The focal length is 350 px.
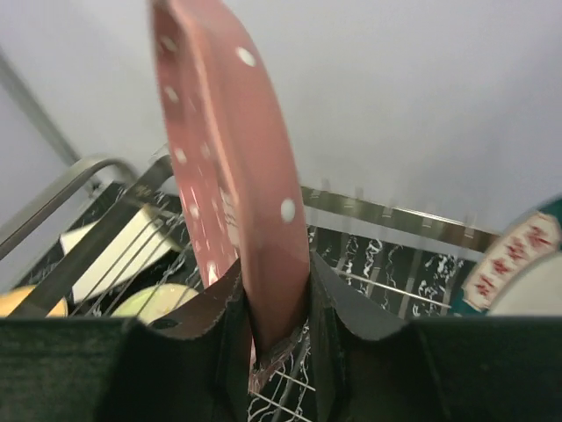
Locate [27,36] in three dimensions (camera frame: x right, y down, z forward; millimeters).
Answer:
(-476, -330, 631)

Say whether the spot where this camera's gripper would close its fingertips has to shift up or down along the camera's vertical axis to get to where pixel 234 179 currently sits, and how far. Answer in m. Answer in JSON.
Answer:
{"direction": "up", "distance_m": 0.030}

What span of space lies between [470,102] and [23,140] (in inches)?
36.08

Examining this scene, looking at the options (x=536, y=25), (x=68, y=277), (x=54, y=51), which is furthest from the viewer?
(x=54, y=51)

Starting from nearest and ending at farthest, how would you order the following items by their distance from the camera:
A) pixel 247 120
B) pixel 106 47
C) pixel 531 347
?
1. pixel 531 347
2. pixel 247 120
3. pixel 106 47

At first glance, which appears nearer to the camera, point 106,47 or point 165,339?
point 165,339

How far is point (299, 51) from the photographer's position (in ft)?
1.52

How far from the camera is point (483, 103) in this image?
427 millimetres

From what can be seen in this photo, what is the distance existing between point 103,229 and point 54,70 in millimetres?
535

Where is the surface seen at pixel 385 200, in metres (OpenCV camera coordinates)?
(0.182, -0.027, 0.623)

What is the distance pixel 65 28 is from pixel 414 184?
25.56 inches

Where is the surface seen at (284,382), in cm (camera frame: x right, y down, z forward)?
(-0.1, 27.4, 55.9)

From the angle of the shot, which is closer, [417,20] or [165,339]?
[165,339]

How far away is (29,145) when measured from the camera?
0.81 m

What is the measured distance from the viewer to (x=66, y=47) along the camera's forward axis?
24.29 inches

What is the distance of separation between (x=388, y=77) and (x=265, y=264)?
416 mm

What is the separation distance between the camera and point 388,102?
18.69 inches

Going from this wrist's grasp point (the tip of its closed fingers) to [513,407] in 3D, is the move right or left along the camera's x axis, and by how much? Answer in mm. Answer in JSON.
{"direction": "right", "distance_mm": 21}

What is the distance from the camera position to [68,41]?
0.60 meters

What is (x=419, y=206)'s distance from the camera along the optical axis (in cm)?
60.4

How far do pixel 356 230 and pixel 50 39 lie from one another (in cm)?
68.0

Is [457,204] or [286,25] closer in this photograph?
[286,25]

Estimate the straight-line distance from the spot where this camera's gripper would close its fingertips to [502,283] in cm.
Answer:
16.6

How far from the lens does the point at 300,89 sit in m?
0.51

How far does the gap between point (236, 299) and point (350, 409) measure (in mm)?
40

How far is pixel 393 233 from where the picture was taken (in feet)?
2.25

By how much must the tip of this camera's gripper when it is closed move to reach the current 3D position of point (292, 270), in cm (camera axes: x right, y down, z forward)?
(0.5, -0.1, -3.3)
